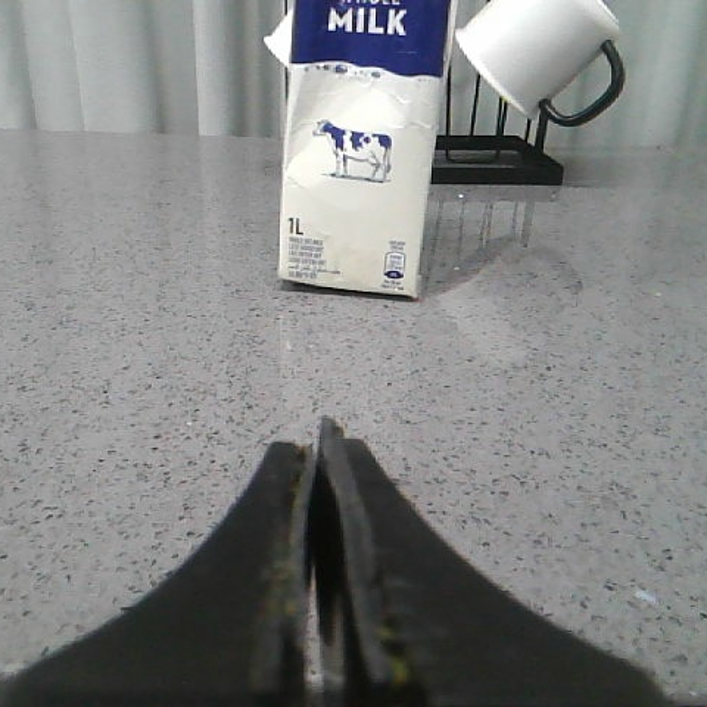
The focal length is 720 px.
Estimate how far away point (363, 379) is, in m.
0.300
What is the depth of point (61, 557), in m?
0.207
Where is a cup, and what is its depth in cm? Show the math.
Position in the image: (529, 47)
Endpoints: (472, 63), (622, 63)
Apparent span = 622 - 472 = 150 px
Physical span ≈ 10.8 cm
Distance = focal length × physical span / apparent span = 720 × 10.8 / 150 = 51.8 cm
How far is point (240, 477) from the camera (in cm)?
24.0
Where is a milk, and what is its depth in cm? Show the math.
Position in the image: (366, 58)
Endpoints: (284, 137), (434, 149)
Apparent span = √((434 - 284)² + (149 - 137)²) = 150 px
Physical span ≈ 7.2 cm
Distance = focal length × physical span / apparent span = 720 × 7.2 / 150 = 34.6 cm
